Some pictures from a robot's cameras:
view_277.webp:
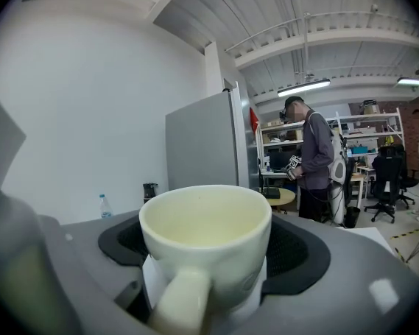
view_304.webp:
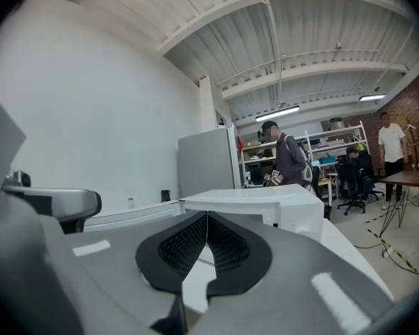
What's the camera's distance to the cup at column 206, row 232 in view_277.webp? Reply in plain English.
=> Close to 12 cm.
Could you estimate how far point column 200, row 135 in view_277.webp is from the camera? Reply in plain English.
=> Somewhere near 57 cm.
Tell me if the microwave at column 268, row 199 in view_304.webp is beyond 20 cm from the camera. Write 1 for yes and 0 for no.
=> 1
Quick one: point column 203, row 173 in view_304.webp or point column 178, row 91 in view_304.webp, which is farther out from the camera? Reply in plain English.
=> Point column 178, row 91 in view_304.webp is further.
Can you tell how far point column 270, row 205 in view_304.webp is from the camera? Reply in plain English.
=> That's 24 cm.
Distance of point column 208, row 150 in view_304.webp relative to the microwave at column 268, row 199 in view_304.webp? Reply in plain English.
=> Around 70 cm.
